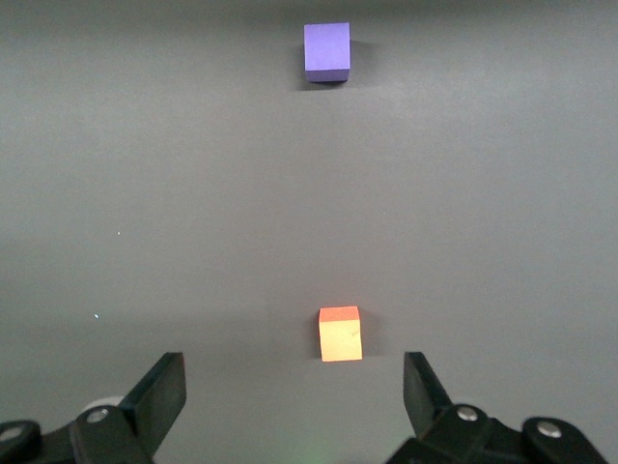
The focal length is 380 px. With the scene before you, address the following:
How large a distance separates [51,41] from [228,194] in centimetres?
36.1

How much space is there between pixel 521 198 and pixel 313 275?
1.135ft

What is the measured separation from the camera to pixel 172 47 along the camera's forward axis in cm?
56.8

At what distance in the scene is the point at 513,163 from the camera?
566 millimetres

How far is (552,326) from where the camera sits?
0.598 metres

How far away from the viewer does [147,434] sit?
0.395 ft

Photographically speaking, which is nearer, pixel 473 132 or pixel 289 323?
pixel 473 132

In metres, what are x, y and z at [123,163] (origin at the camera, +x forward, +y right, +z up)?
(0.598, -0.303, 0.112)

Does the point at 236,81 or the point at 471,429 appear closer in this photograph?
the point at 471,429

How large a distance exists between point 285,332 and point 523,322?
388mm

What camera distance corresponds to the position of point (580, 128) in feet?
1.818

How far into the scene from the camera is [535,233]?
579 millimetres

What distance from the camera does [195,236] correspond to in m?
0.608

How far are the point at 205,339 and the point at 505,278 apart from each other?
0.502m

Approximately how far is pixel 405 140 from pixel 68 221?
0.563 m

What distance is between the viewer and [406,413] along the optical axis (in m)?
0.631

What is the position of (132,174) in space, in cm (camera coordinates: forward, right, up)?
(59.9, -28.8, 9.5)

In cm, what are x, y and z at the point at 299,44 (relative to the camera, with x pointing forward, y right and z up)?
(55.9, -1.8, 28.3)

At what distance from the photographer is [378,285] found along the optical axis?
0.604 m

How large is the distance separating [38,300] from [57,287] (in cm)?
4.4
